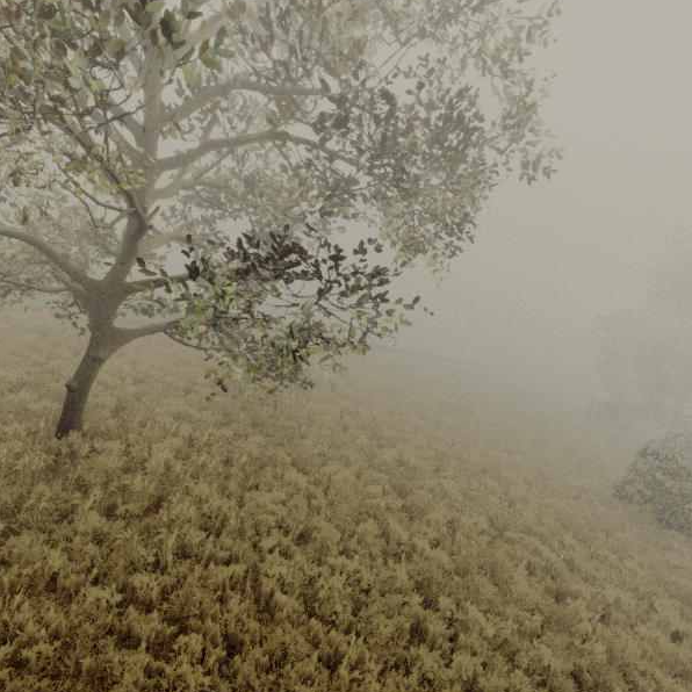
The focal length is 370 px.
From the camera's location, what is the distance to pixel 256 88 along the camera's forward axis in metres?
7.70

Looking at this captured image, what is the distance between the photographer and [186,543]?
21.7 feet

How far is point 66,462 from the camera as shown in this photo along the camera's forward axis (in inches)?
295

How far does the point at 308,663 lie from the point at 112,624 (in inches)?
107

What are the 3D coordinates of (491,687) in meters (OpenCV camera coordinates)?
(2.05, 4.80, 5.33)

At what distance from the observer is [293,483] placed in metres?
9.33

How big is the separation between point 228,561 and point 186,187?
8356 mm

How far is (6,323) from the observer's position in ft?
46.3

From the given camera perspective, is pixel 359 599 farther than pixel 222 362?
Yes

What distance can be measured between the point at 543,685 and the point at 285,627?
445cm

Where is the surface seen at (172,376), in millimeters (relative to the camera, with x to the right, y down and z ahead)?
(-6263, 1097, 13518)

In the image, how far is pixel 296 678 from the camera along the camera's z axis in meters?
4.65

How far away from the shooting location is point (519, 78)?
743 centimetres

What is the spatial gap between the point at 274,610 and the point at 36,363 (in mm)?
10692

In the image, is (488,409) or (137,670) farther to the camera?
(488,409)

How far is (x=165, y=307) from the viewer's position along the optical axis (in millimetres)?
5772

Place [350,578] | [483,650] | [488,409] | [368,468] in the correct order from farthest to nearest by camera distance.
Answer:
[488,409] > [368,468] > [350,578] > [483,650]

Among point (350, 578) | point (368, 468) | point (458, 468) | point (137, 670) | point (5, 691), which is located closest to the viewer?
point (5, 691)

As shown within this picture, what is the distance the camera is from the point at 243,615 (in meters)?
5.32

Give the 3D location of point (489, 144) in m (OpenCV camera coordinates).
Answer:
(3.23, -4.54, 8.22)

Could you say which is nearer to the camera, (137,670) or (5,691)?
(5,691)

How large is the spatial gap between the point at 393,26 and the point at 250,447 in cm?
965

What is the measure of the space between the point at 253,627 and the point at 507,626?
14.5 feet
